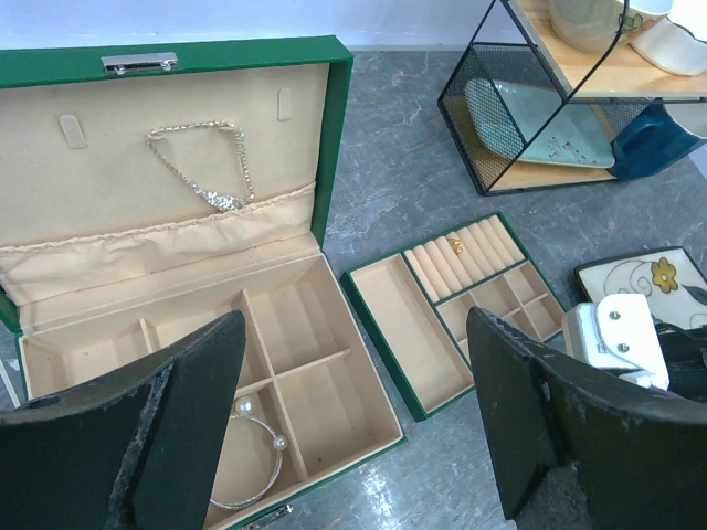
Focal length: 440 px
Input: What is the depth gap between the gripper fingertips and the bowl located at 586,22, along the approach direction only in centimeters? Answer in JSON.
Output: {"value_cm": 35.1}
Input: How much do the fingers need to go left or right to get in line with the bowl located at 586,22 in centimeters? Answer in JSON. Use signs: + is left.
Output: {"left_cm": -21.5}
